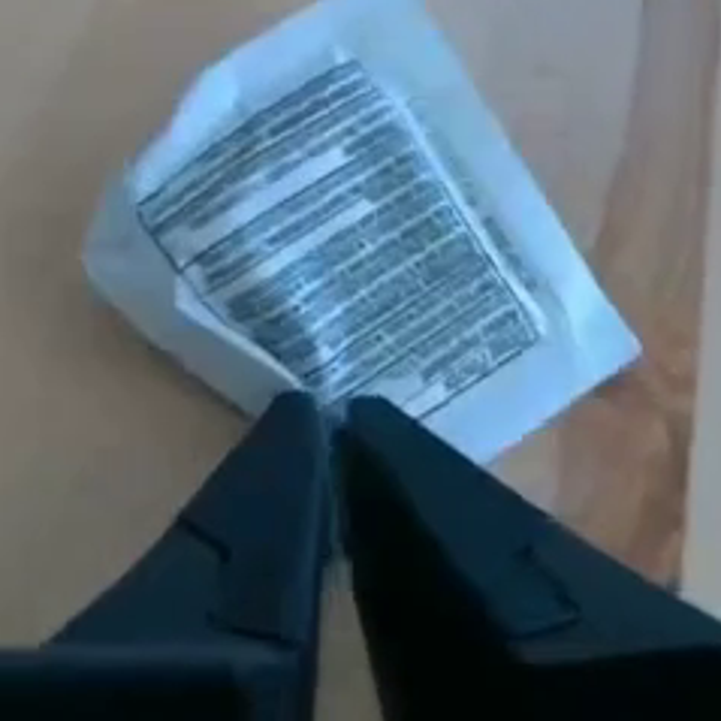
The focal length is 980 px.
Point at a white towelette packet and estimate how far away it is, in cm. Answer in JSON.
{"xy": [330, 248], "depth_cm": 11.0}
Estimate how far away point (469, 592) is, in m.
0.06
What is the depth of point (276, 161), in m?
0.11
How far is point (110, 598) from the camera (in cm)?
6.3
